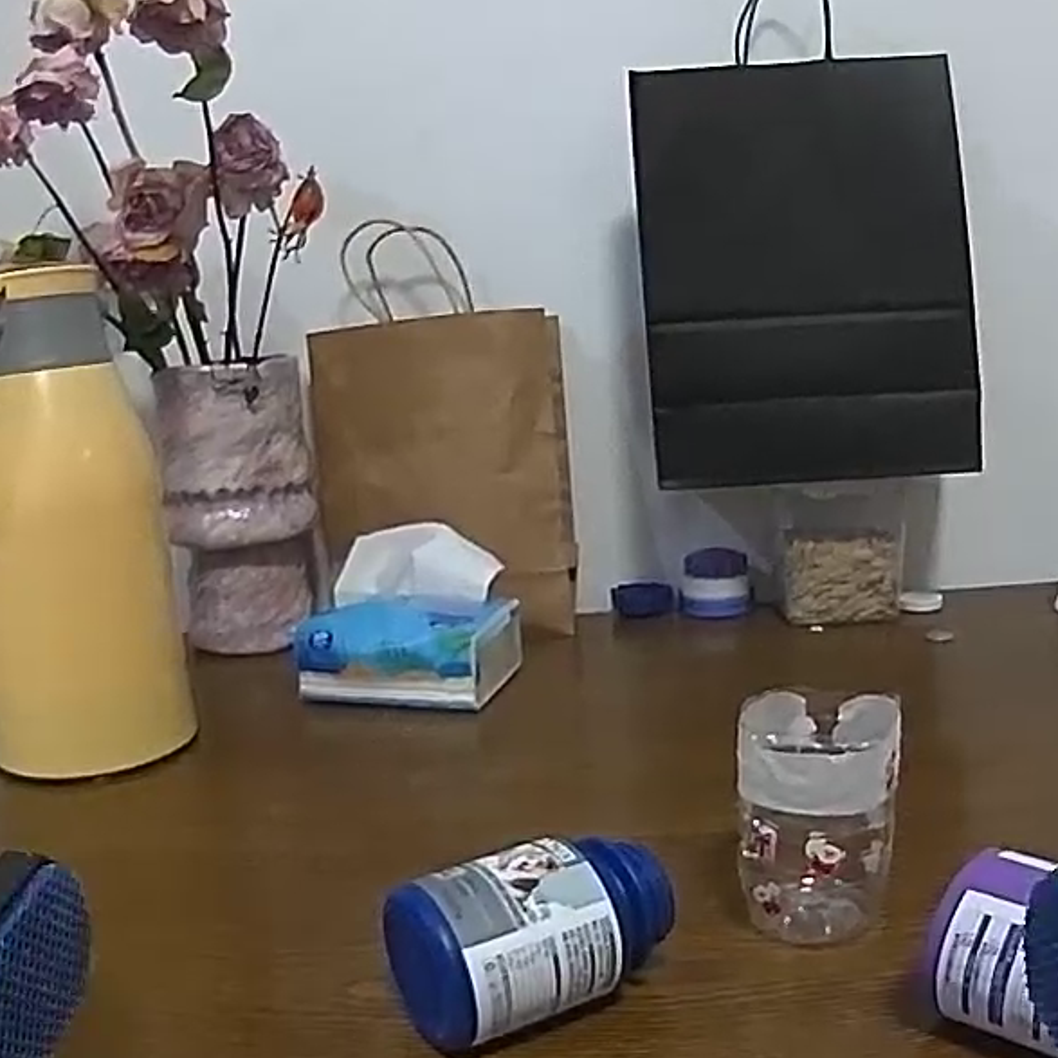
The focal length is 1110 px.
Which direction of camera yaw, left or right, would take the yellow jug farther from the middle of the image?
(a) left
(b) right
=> b
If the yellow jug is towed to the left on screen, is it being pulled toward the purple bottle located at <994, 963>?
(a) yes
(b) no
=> b
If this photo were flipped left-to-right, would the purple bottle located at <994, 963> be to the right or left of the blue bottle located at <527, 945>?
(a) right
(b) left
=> b
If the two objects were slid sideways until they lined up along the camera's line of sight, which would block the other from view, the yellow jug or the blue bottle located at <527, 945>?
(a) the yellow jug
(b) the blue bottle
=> b
